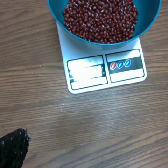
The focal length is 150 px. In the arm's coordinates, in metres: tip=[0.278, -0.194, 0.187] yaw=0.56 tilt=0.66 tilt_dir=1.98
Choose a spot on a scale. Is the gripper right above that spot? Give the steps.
Scale: at (106, 70)
Where the gripper would land: (90, 122)
Gap right in the image ~ 0.028 m
Gap up in the image ~ 0.096 m
Image right, in the arm's axes = (cos(yaw), sin(yaw)) = (cos(0.56), sin(0.56)) = (0.847, 0.531)
Image up, in the arm's axes = (-sin(yaw), cos(yaw)) = (-0.531, 0.847)
Move = gap right * image right + gap up * image up = 0.028 * (0.847, 0.531) + 0.096 * (-0.531, 0.847) = (-0.027, 0.096) m
Goal = tip + move = (0.278, -0.194) + (-0.027, 0.096) = (0.251, -0.098) m
Distance to move = sqrt((-0.027)**2 + 0.096**2) = 0.100 m
Lined up (within 0.02 m)? 0.100 >= 0.02, so no
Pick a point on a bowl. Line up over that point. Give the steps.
Bowl: at (148, 13)
Where the gripper would land: (90, 122)
Gap right in the image ~ 0.087 m
Gap up in the image ~ 0.173 m
Image right, in the arm's axes = (cos(yaw), sin(yaw)) = (cos(0.56), sin(0.56)) = (0.847, 0.531)
Image up, in the arm's axes = (-sin(yaw), cos(yaw)) = (-0.531, 0.847)
Move = gap right * image right + gap up * image up = 0.087 * (0.847, 0.531) + 0.173 * (-0.531, 0.847) = (-0.018, 0.193) m
Goal = tip + move = (0.278, -0.194) + (-0.018, 0.193) = (0.260, -0.001) m
Distance to move = sqrt((-0.018)**2 + 0.193**2) = 0.194 m
Lined up before the move (within 0.02 m)? 0.194 >= 0.02, so no
